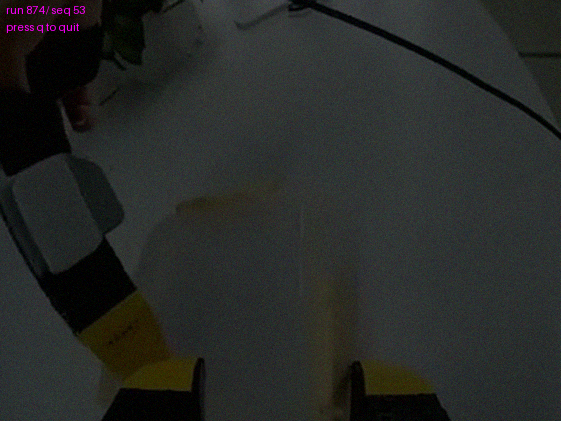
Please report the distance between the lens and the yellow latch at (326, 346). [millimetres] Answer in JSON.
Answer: {"answer_mm": 180}
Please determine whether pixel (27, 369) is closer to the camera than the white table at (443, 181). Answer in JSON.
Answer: {"answer": false}
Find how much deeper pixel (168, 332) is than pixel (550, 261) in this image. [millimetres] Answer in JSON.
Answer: {"answer_mm": 83}
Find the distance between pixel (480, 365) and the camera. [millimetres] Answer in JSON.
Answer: {"answer_mm": 137}
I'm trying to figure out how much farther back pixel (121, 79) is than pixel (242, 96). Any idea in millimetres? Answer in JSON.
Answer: {"answer_mm": 254}
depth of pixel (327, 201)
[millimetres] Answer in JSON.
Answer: {"answer_mm": 243}
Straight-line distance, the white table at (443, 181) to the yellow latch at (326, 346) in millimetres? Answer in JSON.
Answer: {"answer_mm": 135}
